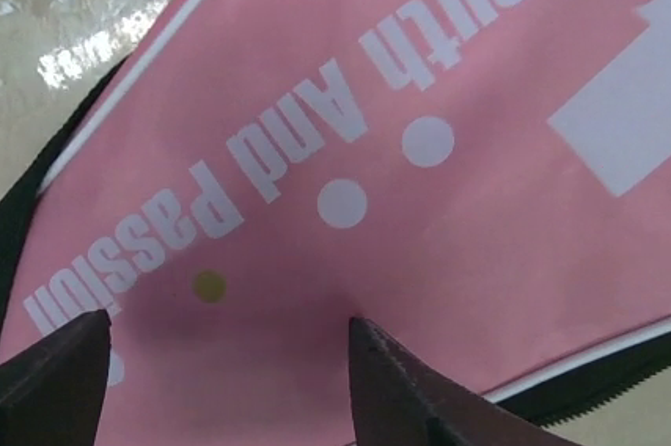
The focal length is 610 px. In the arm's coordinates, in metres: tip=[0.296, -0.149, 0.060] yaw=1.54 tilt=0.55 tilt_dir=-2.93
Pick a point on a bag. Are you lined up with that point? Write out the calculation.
Bag: pixel (437, 104)
Going straight down, the gripper lands at: (239, 295)
Offset right in the picture ~ 0.047 m
Offset up in the picture ~ 0.051 m
Picture right, in the arm's axes = (cos(yaw), sin(yaw)) = (cos(1.54), sin(1.54)) = (0.031, 1.000)
Picture up, in the arm's axes = (-sin(yaw), cos(yaw)) = (-1.000, 0.031)
Move = offset right * picture right + offset up * picture up = 0.047 * (0.031, 1.000) + 0.051 * (-1.000, 0.031) = (-0.050, 0.049) m
Goal = tip + move = (0.296, -0.149) + (-0.050, 0.049) = (0.246, -0.100) m
Distance to move = sqrt((-0.050)**2 + 0.049**2) = 0.070 m
Lined up (within 0.02 m)? 0.070 >= 0.02, so no
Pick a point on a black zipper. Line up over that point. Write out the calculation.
Black zipper: pixel (577, 391)
Going straight down, the gripper lands at: (239, 295)
Offset right in the picture ~ 0.089 m
Offset up in the picture ~ -0.019 m
Picture right, in the arm's axes = (cos(yaw), sin(yaw)) = (cos(1.54), sin(1.54)) = (0.031, 1.000)
Picture up, in the arm's axes = (-sin(yaw), cos(yaw)) = (-1.000, 0.031)
Move = offset right * picture right + offset up * picture up = 0.089 * (0.031, 1.000) + (-0.019) * (-1.000, 0.031) = (0.022, 0.088) m
Goal = tip + move = (0.296, -0.149) + (0.022, 0.088) = (0.318, -0.061) m
Distance to move = sqrt(0.022**2 + 0.088**2) = 0.091 m
Lined up already (within 0.02 m)? 0.091 >= 0.02, so no
